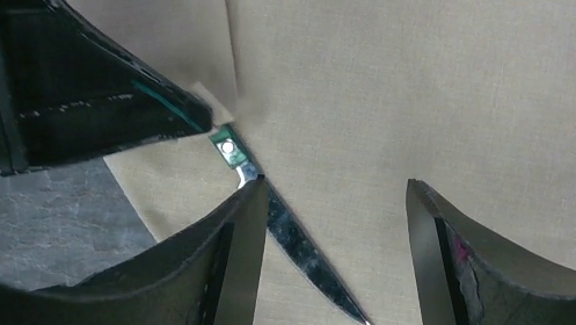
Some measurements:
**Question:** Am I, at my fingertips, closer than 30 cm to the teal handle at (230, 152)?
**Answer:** Yep

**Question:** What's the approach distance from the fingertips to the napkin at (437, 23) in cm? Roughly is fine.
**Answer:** 13

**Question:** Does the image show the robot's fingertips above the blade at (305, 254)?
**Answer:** Yep

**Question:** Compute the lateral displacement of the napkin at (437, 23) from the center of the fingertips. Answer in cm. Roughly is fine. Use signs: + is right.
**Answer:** 6

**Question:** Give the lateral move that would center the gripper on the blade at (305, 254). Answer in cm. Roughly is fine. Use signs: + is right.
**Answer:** -2

